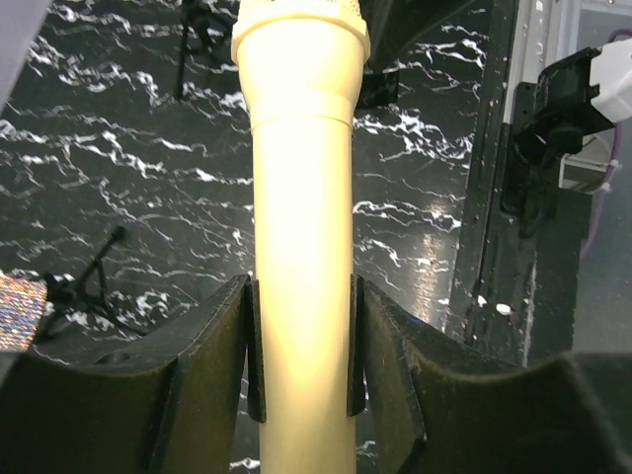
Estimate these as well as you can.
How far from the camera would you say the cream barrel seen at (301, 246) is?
approx. 11.9 cm
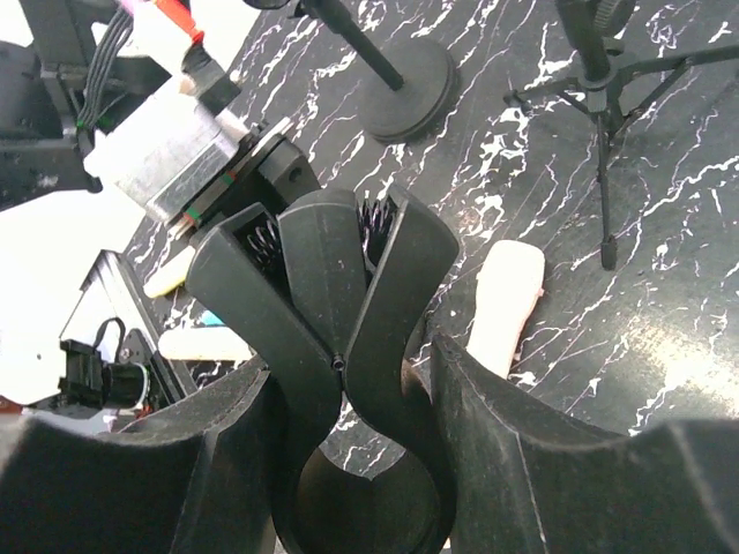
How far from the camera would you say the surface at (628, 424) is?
approx. 30.2 cm
